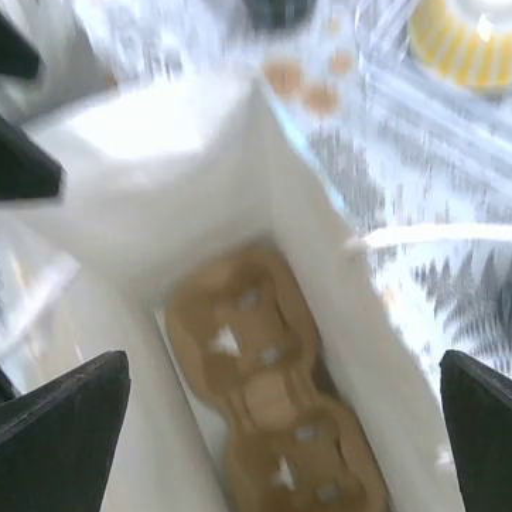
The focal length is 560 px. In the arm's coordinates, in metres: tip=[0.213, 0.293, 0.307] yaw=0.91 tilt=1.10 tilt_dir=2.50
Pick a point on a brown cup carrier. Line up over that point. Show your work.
Brown cup carrier: pixel (301, 468)
Going straight down, the gripper lands at: (298, 402)
Offset right in the image ≈ 0.002 m
Offset up in the image ≈ -0.047 m
Image right, in the arm's axes = (cos(yaw), sin(yaw)) = (cos(0.91), sin(0.91)) = (0.614, 0.790)
Image up, in the arm's axes = (-sin(yaw), cos(yaw)) = (-0.790, 0.614)
Move = offset right × image right + offset up × image up = 0.002 × (0.614, 0.790) + (-0.047) × (-0.790, 0.614) = (0.038, -0.027) m
Goal = tip + move = (0.213, 0.293) + (0.038, -0.027) = (0.251, 0.266) m
Distance to move = √(0.038² + (-0.027)²) = 0.047 m
Already lined up (within 0.02 m)? 0.047 ≥ 0.02, so no
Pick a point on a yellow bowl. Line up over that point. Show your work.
Yellow bowl: pixel (480, 27)
Going straight down, the gripper lands at: (298, 402)
Offset right in the image ≈ 0.138 m
Offset up in the image ≈ 0.279 m
Image right, in the arm's axes = (cos(yaw), sin(yaw)) = (cos(0.91), sin(0.91)) = (0.614, 0.790)
Image up, in the arm's axes = (-sin(yaw), cos(yaw)) = (-0.790, 0.614)
Move = offset right × image right + offset up × image up = 0.138 × (0.614, 0.790) + 0.279 × (-0.790, 0.614) = (-0.136, 0.280) m
Goal = tip + move = (0.213, 0.293) + (-0.136, 0.280) = (0.077, 0.573) m
Distance to move = √((-0.136)² + 0.280²) = 0.311 m
Already lined up (within 0.02 m)? 0.311 ≥ 0.02, so no
